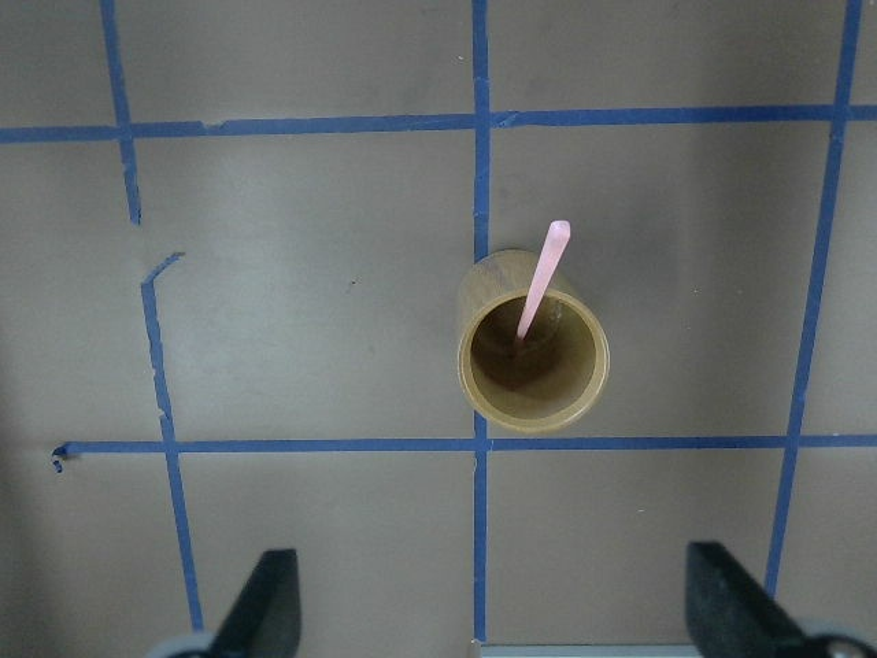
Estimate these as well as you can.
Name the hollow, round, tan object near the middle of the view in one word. Cup
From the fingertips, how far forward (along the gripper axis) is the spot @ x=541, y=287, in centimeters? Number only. 14.5
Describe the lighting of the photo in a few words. Dim, with soft shadows
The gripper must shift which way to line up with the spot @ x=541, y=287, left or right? right
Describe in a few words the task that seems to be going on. Putting a utensil in or out of a cup
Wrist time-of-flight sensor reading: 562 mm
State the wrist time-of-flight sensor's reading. 562 mm
